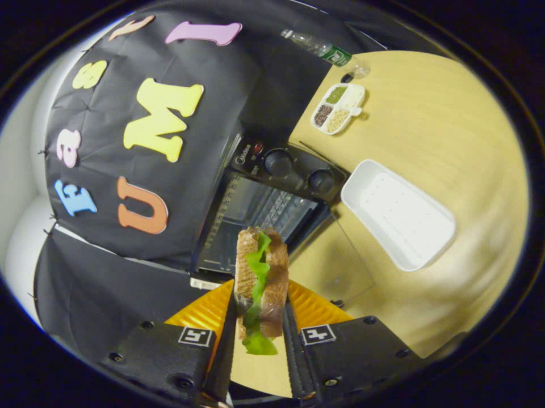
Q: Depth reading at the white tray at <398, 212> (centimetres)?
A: about 18.4 centimetres
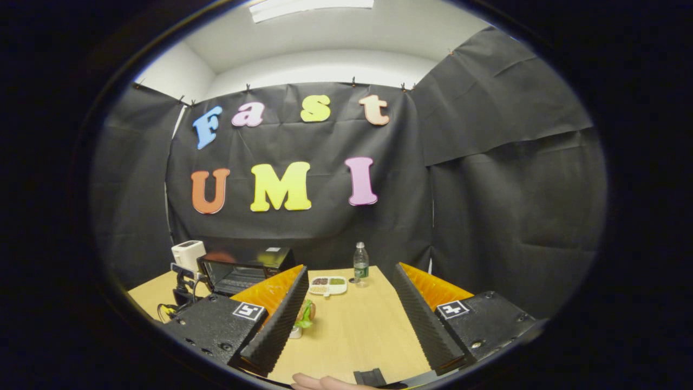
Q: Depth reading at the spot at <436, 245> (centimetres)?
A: about 93.5 centimetres
